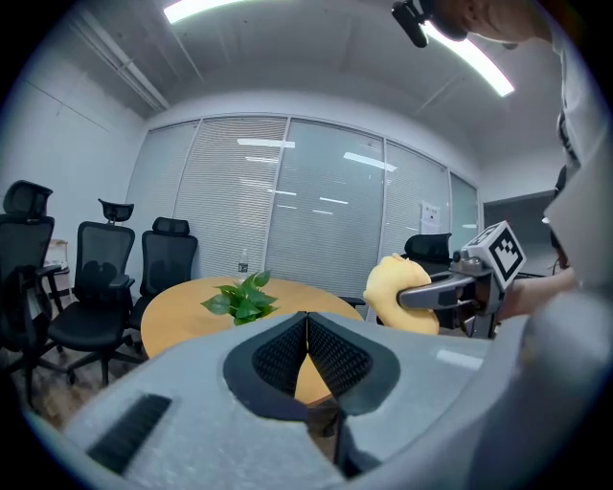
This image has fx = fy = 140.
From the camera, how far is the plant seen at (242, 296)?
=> 15.3 inches
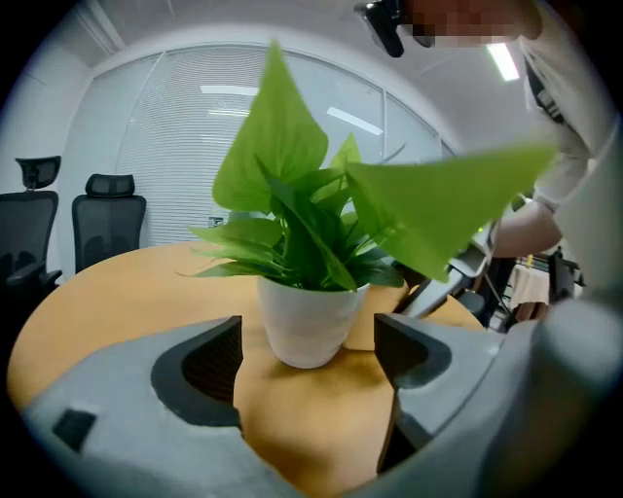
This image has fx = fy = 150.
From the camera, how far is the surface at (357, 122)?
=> 41.3 inches
